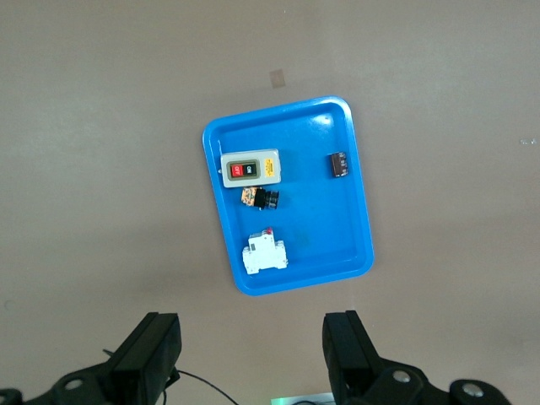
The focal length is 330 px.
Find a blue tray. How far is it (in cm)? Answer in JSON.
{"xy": [329, 219], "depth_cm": 62.4}
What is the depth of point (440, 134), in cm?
59.7
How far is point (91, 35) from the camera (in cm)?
56.7
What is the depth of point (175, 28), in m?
0.56
